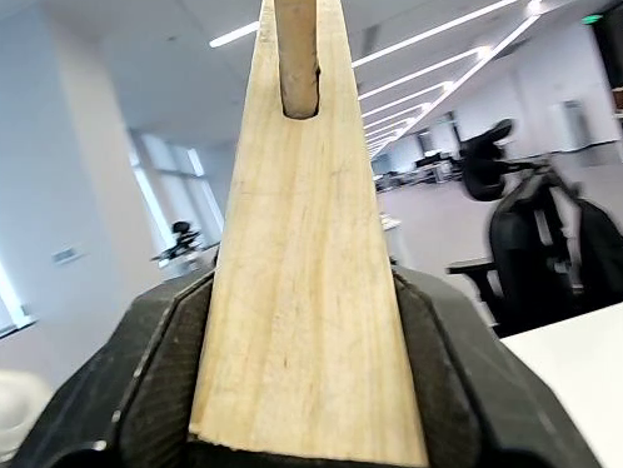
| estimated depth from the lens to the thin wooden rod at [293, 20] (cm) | 10 |
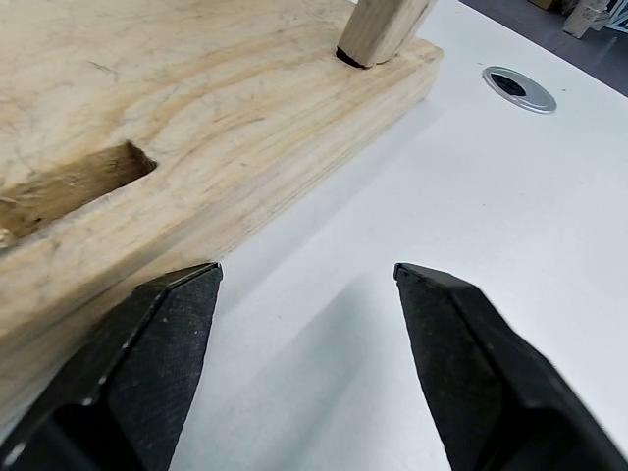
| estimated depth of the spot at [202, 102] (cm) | 10 |
